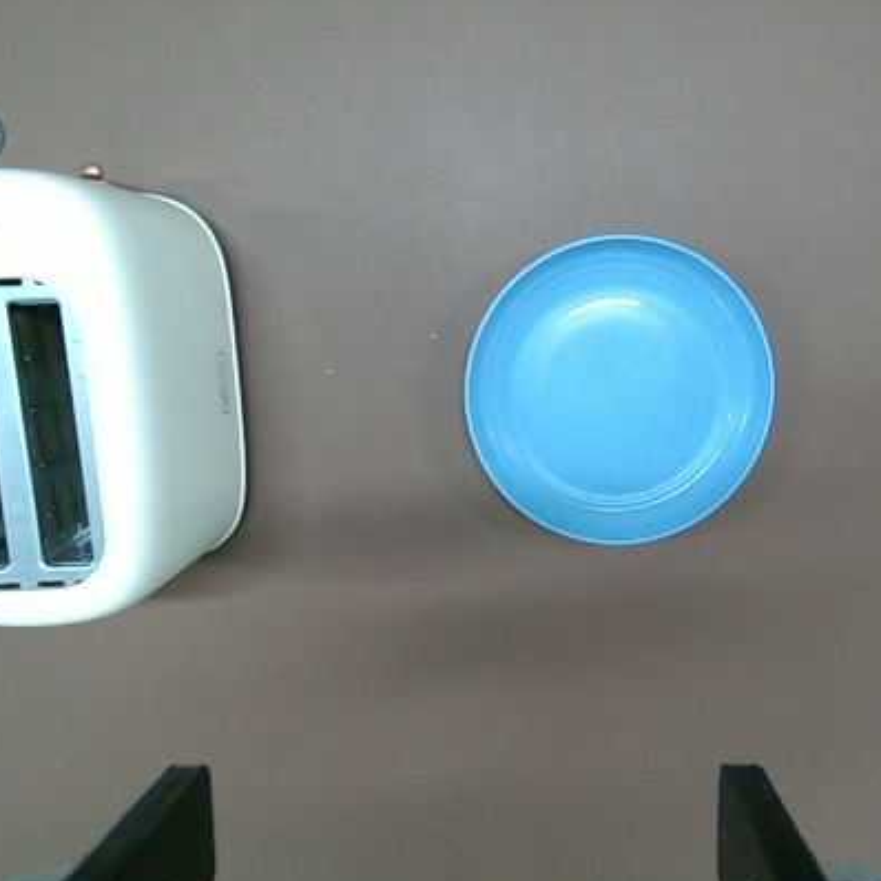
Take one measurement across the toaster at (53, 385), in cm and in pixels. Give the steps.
Physical size ≈ 21.6 cm
Edges: (26, 170), (83, 620)
Size in the image = √((83 - 26)² + (620 - 170)²) = 454 px
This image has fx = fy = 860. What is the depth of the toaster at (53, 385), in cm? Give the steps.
Distance from the camera = focal length × physical size / size in the image = 860 × 21.6 / 454 = 40.9 cm
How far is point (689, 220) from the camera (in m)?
0.553
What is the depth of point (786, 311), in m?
0.565
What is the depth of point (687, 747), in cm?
61.6
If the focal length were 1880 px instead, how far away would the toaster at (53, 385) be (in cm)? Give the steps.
Distance from the camera = focal length × physical size / size in the image = 1880 × 21.6 / 454 = 89.4 cm
